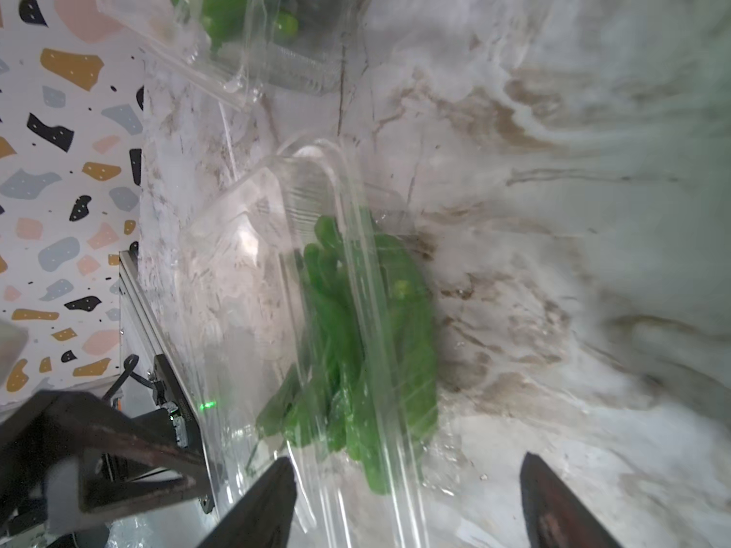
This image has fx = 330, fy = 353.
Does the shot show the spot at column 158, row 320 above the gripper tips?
Yes
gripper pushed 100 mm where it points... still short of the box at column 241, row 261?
Yes
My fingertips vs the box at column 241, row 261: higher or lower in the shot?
Lower
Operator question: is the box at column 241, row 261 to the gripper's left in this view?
Yes
